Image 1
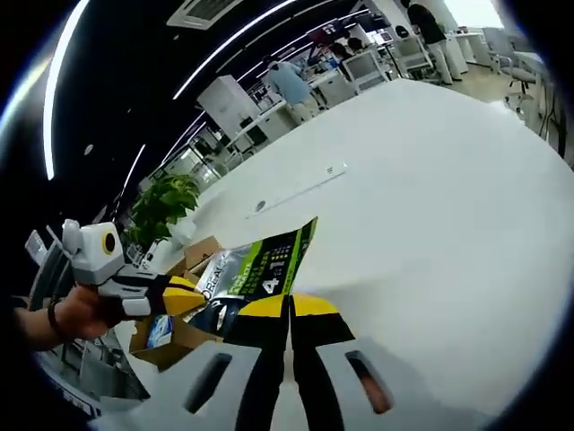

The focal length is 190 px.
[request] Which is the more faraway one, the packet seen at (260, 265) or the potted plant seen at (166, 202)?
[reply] the potted plant
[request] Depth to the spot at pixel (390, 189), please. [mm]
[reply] 271 mm
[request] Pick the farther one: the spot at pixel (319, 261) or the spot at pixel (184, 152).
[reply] the spot at pixel (184, 152)
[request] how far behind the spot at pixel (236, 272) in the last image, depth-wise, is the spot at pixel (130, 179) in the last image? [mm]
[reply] 4322 mm
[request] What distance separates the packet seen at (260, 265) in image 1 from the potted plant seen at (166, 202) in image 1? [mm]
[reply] 604 mm
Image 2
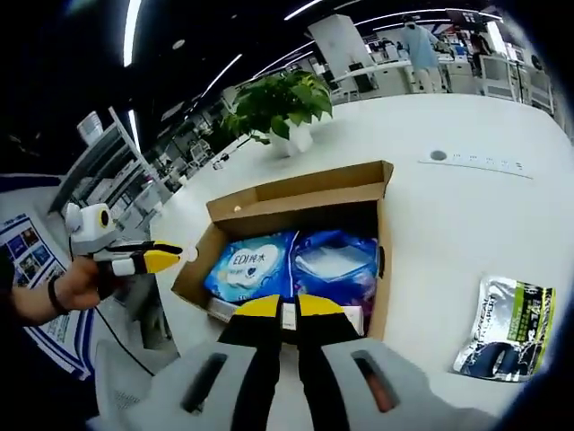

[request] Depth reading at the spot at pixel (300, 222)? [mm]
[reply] 249 mm
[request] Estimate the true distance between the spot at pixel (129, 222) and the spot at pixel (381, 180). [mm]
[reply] 2447 mm
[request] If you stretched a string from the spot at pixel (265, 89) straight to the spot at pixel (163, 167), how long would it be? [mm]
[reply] 5978 mm
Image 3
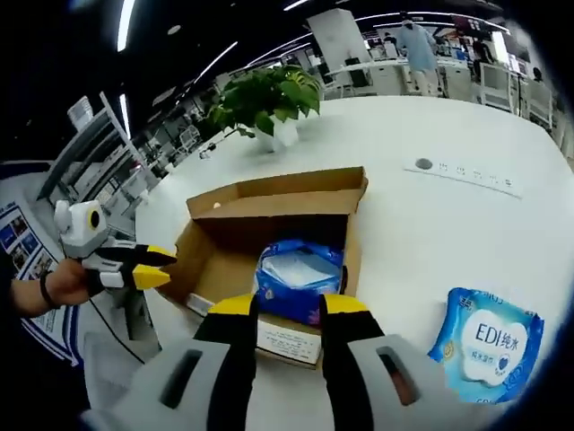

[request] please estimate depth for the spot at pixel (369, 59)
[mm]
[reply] 3328 mm
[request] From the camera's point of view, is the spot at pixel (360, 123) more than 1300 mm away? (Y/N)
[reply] N
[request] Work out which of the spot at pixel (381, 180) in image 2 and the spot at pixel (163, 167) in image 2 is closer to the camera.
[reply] the spot at pixel (381, 180) in image 2
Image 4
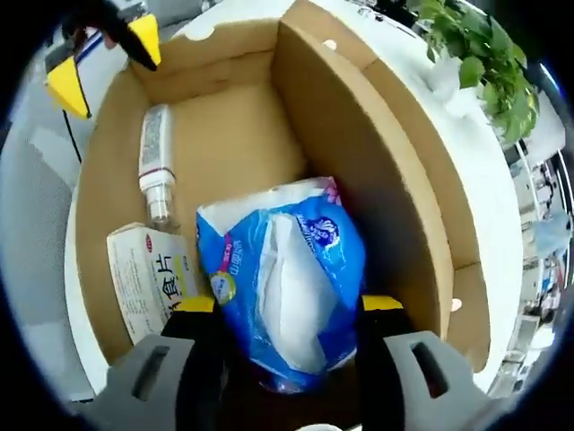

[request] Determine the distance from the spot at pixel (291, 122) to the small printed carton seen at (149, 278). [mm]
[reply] 173 mm
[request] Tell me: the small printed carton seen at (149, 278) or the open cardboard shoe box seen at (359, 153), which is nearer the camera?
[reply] the small printed carton
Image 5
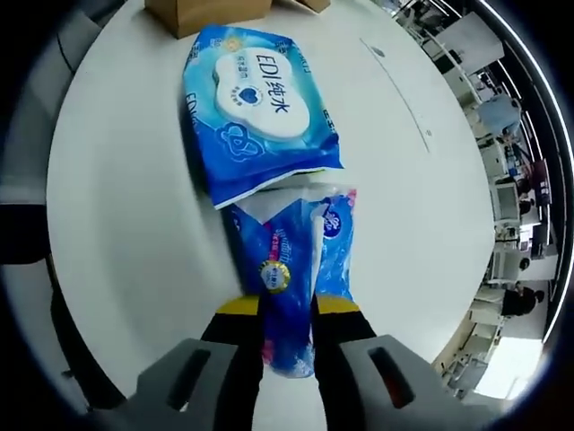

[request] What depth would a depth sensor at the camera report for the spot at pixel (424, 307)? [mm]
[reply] 213 mm
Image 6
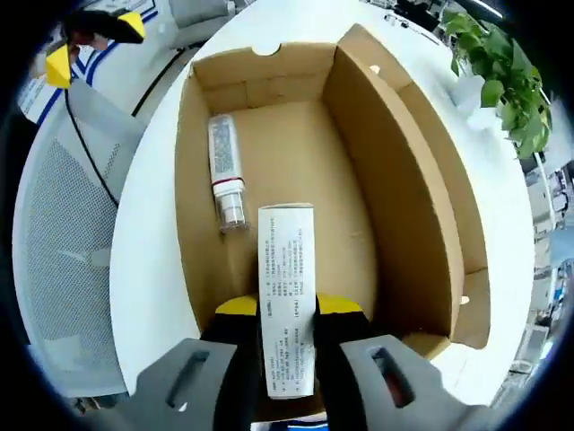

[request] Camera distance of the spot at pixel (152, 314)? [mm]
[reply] 147 mm
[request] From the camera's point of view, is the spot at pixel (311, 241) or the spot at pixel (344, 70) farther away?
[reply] the spot at pixel (344, 70)
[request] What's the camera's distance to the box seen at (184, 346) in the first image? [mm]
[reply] 199 mm
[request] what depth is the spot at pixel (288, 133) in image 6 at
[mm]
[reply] 202 mm
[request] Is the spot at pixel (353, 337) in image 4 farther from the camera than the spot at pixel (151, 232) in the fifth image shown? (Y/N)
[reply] N
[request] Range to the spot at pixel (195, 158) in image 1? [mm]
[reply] 5495 mm
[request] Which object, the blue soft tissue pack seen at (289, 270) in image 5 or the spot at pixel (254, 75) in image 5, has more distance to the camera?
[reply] the spot at pixel (254, 75) in image 5
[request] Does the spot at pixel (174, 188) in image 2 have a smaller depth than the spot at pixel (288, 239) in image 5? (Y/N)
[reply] N
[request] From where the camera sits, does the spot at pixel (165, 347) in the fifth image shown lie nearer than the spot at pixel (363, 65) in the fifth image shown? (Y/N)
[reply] Y
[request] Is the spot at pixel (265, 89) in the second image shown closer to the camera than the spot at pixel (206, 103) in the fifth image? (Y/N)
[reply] N
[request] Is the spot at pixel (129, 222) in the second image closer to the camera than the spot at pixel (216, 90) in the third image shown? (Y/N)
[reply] Y
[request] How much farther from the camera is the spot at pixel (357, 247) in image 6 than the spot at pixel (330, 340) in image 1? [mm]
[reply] 113 mm
